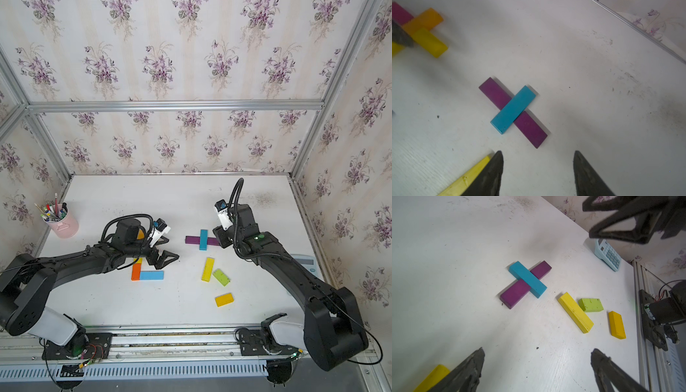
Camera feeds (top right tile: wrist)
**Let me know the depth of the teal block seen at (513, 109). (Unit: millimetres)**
around 229 millimetres

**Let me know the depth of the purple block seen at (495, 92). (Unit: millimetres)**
around 236 millimetres

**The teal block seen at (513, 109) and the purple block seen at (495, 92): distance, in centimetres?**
around 4.8 centimetres

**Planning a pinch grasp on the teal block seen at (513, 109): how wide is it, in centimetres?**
around 3.0 centimetres

